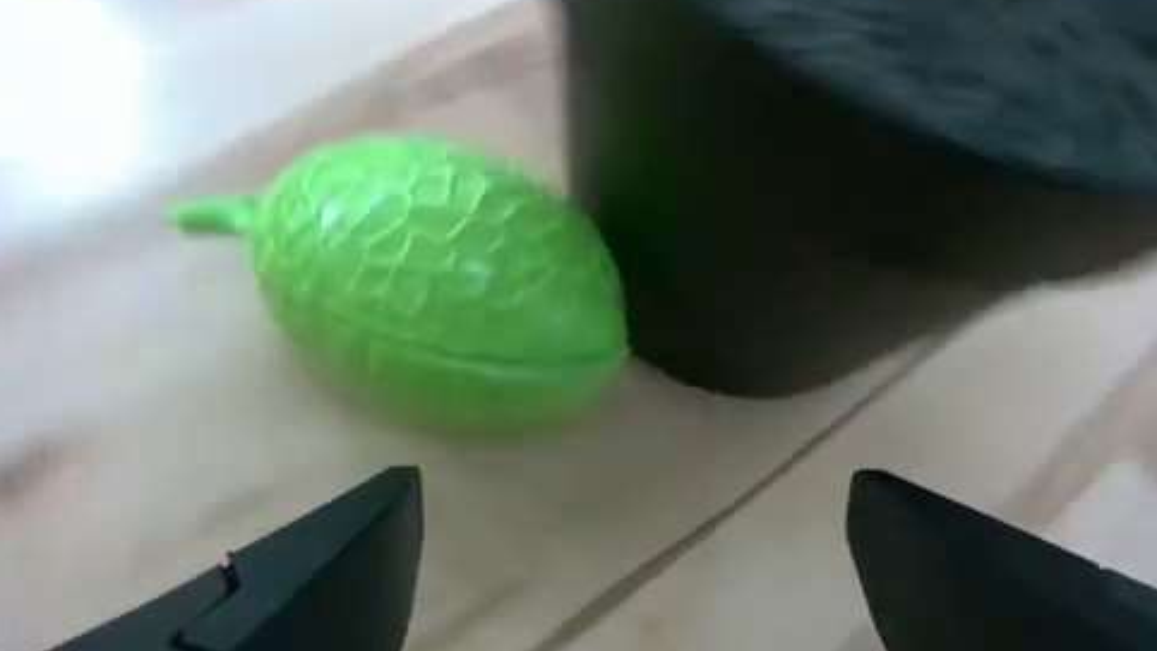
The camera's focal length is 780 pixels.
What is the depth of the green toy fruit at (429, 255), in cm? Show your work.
Real size: about 5.4 cm
Endpoints: (320, 365), (517, 168)
Size in the image = sqrt((517 - 320)^2 + (365 - 168)^2) = 279 px
Distance = focal length * real size / size in the image = 780 * 5.4 / 279 = 15.1 cm
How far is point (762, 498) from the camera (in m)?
0.173
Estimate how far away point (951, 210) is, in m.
0.094
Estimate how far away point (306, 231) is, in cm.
14.4
